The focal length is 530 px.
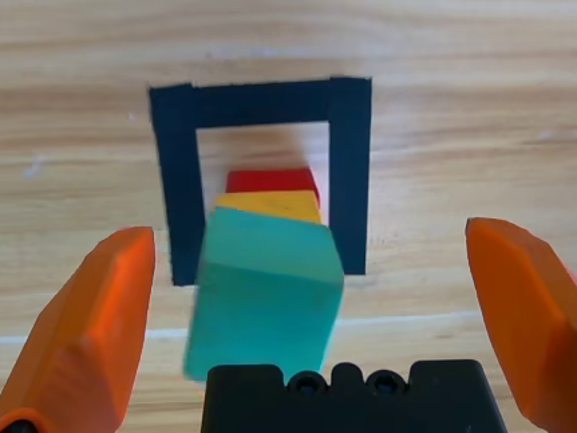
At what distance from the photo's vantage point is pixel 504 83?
0.811 ft

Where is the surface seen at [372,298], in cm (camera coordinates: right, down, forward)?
(4.6, 4.4, 28.7)

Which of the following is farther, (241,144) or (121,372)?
(241,144)

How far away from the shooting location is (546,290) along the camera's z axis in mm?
107

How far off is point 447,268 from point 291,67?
0.135 m

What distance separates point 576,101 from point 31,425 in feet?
0.858

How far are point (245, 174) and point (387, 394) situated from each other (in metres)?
0.183

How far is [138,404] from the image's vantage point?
30.6 cm

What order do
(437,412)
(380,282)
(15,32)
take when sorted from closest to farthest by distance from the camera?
(437,412), (15,32), (380,282)

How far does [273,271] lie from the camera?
0.469 ft

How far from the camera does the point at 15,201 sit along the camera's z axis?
25.5cm

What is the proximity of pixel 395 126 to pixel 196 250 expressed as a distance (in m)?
0.117

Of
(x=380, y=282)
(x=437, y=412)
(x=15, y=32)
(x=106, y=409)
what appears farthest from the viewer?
(x=380, y=282)

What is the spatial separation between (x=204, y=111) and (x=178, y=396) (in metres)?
0.167

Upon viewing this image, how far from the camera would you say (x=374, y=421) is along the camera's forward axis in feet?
0.238

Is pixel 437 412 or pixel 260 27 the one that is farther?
pixel 260 27

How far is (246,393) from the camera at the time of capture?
0.077 m

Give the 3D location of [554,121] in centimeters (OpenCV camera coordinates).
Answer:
(12.9, -4.6, 25.5)

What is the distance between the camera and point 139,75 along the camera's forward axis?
0.775ft

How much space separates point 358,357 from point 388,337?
0.021m

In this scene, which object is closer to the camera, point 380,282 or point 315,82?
point 315,82

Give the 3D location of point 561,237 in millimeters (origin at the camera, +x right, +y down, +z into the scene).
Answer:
(145, 11, 280)

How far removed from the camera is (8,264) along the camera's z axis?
0.879 feet
